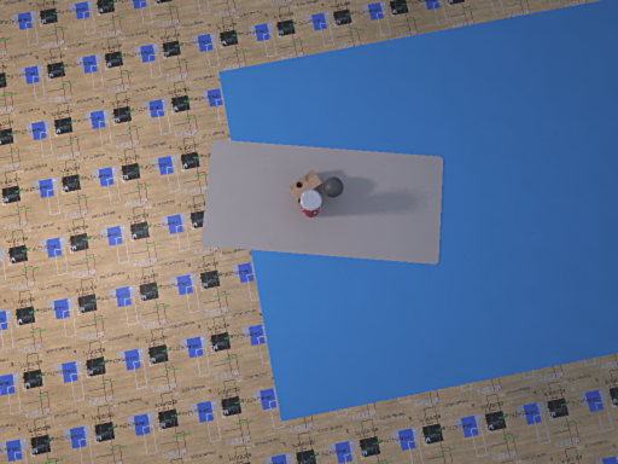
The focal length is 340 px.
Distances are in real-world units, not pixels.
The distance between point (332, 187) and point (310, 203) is 113mm.
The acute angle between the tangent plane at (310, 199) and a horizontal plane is 0°.
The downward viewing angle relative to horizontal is 85°.
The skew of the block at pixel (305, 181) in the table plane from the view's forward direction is 56°.
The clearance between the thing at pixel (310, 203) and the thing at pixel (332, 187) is 28mm.
